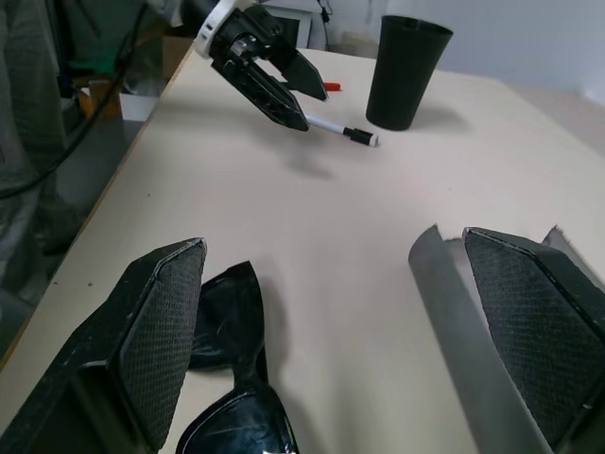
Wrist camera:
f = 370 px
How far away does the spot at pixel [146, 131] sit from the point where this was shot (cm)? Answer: About 36.9 cm.
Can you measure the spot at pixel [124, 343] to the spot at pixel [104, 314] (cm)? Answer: About 0.8 cm.
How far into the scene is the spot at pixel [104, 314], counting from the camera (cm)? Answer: About 6.3 cm.
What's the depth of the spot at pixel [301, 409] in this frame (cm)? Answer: About 18.4 cm.
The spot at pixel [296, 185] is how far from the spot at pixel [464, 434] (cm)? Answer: About 22.1 cm.
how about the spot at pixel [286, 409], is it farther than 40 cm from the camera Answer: No.
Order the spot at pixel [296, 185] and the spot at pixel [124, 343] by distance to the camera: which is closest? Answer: The spot at pixel [124, 343].
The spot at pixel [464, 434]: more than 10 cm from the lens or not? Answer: Yes.
